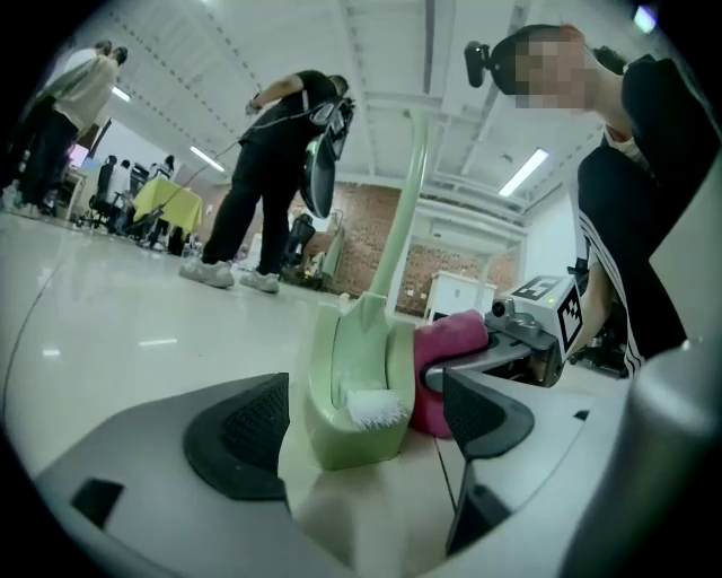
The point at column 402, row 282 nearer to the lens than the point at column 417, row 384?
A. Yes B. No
B.
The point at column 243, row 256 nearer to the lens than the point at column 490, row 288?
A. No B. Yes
A.
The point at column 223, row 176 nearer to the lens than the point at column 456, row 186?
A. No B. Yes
A.
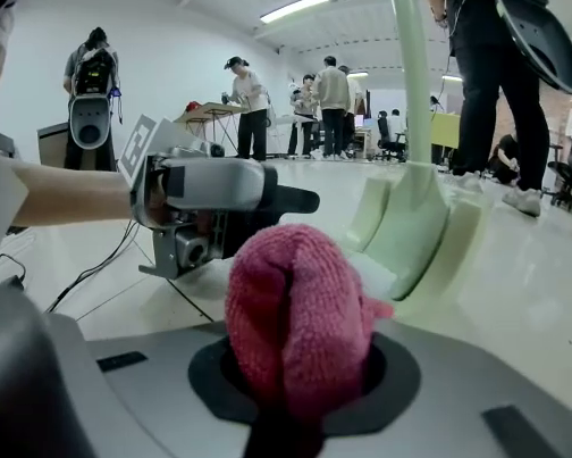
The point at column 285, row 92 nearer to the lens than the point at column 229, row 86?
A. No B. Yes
A.
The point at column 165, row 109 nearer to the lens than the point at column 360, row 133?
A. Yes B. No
A.
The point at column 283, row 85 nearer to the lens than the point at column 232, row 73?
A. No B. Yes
A.
